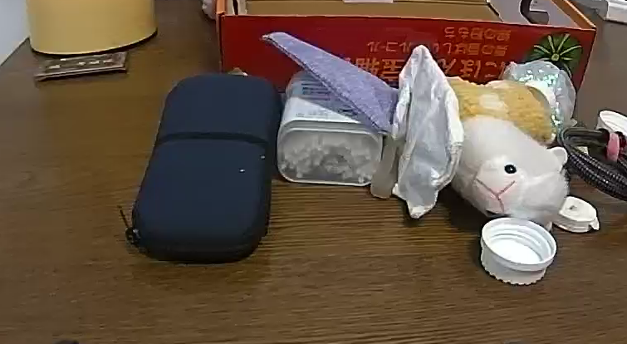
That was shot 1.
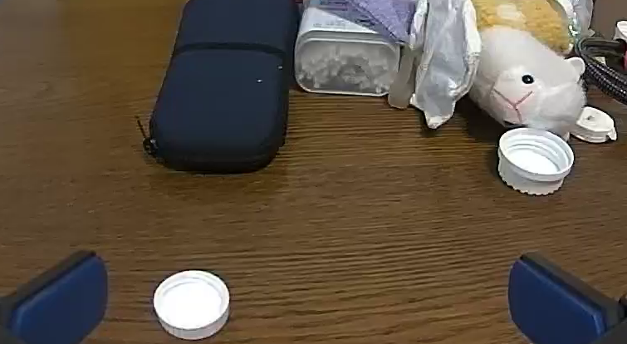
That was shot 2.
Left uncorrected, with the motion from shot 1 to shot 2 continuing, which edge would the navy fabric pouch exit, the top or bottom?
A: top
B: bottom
A: top
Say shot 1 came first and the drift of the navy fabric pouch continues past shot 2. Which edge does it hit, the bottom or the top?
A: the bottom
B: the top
B: the top
